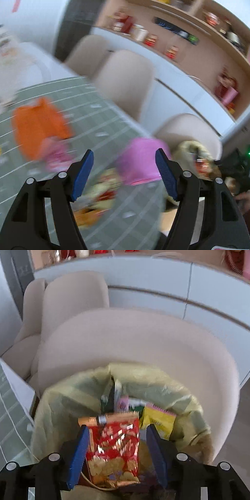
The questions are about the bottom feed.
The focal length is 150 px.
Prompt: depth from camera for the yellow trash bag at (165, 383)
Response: 8.1 inches

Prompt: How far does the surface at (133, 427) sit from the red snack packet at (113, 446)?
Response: 1.2 inches

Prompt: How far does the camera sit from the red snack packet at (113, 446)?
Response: 5.9 inches

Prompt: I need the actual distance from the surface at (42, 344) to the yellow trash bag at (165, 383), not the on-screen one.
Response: 33.2 inches

